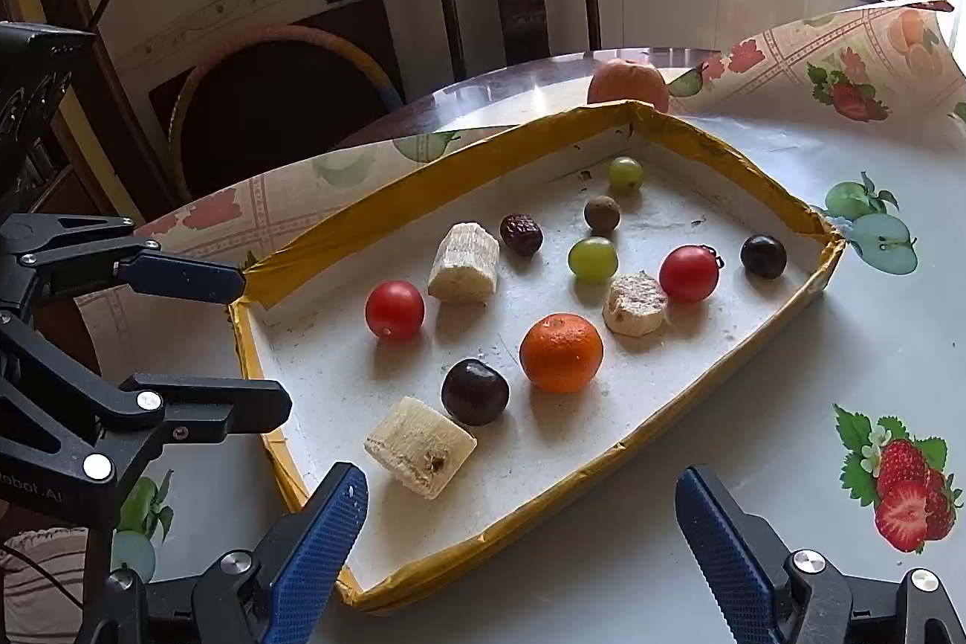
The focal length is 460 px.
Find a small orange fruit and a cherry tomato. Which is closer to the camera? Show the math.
Small orange fruit: pixel (562, 347), depth ≈ 18.6 cm
Cherry tomato: pixel (393, 304), depth ≈ 21.6 cm
Depths: 18.6 < 21.6
Closer to the camera: small orange fruit
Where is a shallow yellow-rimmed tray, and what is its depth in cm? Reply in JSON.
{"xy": [302, 334], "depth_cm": 24.3}
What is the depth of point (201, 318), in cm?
27.7
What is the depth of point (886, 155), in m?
0.275
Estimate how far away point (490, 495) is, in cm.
17.9
